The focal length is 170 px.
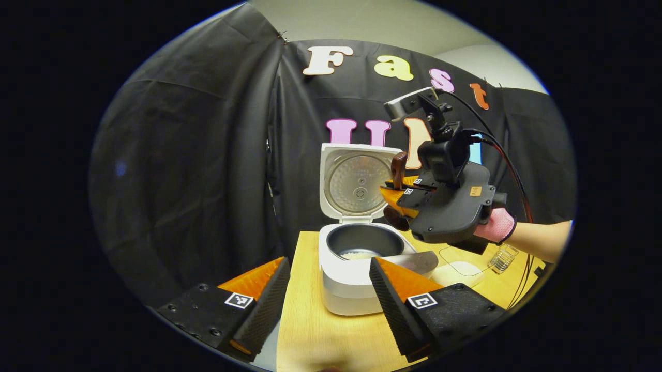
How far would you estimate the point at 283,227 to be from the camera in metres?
0.81

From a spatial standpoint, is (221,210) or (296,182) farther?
(296,182)

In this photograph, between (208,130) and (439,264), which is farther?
(439,264)

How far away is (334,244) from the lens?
45.0cm

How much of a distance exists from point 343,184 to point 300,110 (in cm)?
53.7

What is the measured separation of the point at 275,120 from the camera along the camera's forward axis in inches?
26.93

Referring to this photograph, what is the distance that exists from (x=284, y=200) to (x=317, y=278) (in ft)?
1.52

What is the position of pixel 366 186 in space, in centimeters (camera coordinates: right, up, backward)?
(10.1, 1.0, -46.7)

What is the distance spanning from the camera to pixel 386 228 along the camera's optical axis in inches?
18.60

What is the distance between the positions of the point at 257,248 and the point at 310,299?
1.499 ft

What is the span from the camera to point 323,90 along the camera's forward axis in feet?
2.34

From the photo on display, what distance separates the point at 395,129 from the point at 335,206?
1.848ft

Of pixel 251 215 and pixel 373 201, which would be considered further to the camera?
pixel 251 215

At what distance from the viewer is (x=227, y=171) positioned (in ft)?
1.69

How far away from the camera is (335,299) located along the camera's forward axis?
235 mm

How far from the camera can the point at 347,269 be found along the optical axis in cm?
24.5

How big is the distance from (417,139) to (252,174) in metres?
0.82

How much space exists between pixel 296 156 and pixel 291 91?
1.291 feet

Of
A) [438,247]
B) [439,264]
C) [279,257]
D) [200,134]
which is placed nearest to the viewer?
[200,134]

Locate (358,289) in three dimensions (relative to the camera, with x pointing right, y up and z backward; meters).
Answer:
(0.042, -0.179, -0.214)

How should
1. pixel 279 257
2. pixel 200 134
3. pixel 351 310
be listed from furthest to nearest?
pixel 279 257
pixel 200 134
pixel 351 310

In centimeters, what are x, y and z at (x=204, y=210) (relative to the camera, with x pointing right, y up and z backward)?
(-40.3, -7.6, -41.0)

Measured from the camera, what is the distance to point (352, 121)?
2.466 ft
